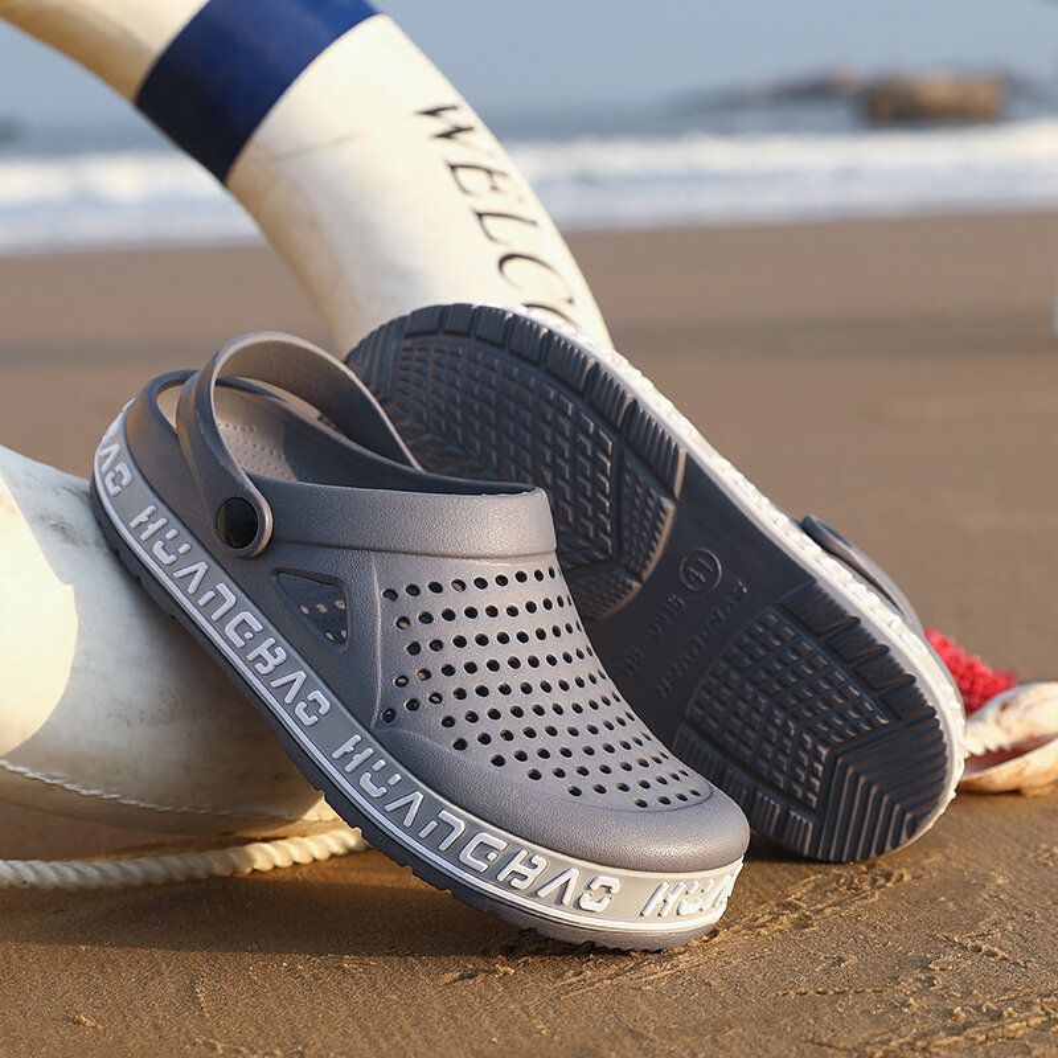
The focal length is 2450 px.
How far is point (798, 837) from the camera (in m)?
0.937
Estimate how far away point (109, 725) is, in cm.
88.6
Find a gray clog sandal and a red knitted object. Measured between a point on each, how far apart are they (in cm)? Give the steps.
Gray clog sandal: pixel (410, 647), depth ≈ 84.6 cm
Red knitted object: pixel (971, 672), depth ≈ 109.5 cm
Offset across the image ≈ 24.0 cm
Depth offset = 109.5 - 84.6 = 24.9 cm
Straight-line distance = √(offset across the image² + depth offset²) = √(24.0² + 24.9²) = 34.6 cm
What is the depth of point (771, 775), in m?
0.933
